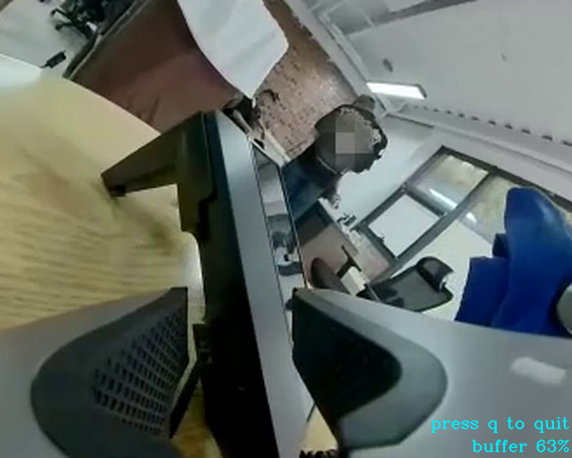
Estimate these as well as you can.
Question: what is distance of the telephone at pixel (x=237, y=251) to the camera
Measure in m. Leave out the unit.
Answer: 0.12

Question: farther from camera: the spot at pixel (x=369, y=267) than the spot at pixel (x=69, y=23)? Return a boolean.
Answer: True

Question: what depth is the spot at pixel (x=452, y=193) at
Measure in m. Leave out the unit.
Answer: 3.14

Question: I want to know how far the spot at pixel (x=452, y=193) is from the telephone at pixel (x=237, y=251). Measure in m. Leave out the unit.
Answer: 3.72

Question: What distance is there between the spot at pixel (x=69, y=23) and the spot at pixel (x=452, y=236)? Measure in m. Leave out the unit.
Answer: 4.90

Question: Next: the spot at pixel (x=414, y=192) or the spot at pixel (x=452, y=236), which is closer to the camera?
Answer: spot at pixel (x=452, y=236)

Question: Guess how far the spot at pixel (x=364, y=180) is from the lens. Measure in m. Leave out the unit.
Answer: 3.98

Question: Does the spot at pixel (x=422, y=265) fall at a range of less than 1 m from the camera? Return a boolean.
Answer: False

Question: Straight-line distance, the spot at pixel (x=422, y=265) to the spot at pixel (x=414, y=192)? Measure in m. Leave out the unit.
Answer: 2.06

